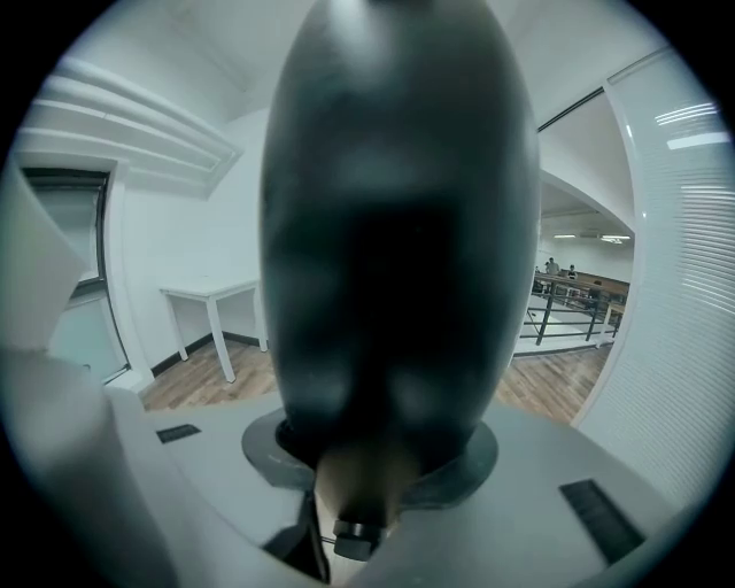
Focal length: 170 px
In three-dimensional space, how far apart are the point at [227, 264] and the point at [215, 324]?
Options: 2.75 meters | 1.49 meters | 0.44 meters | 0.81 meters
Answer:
0.81 meters
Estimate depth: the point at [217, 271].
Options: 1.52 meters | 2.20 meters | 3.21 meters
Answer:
1.52 meters
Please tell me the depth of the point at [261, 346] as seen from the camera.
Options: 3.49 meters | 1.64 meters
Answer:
1.64 meters
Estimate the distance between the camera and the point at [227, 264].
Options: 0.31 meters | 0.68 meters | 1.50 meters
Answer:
1.50 meters
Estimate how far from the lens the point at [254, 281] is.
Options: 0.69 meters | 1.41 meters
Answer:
1.41 meters
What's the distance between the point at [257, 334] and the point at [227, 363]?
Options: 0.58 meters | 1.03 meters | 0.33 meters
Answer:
0.58 meters
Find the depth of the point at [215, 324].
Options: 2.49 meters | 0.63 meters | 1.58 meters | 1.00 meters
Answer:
1.00 meters
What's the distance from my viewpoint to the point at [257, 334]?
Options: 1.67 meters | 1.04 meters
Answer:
1.67 meters
